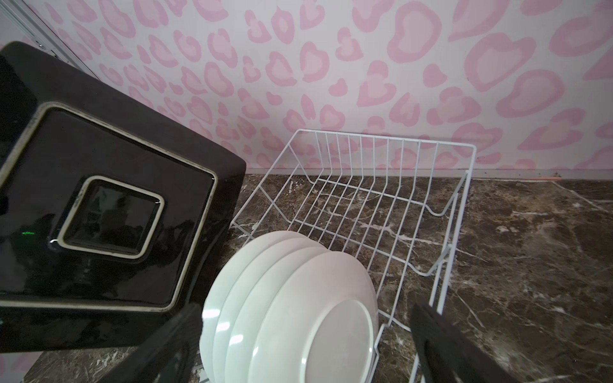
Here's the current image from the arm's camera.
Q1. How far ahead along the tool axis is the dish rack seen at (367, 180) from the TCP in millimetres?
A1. 391 mm.

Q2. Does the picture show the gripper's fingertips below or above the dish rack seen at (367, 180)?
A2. Below.

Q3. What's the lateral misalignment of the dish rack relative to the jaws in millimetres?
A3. Right: 141 mm.

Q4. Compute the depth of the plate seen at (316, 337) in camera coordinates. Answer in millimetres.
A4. 194 mm.

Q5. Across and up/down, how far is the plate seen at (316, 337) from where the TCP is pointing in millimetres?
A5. Right: 10 mm, down: 108 mm.

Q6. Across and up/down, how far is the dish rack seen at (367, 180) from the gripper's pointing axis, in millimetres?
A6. Right: 141 mm, down: 108 mm.

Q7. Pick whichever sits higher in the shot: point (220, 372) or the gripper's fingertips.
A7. The gripper's fingertips.

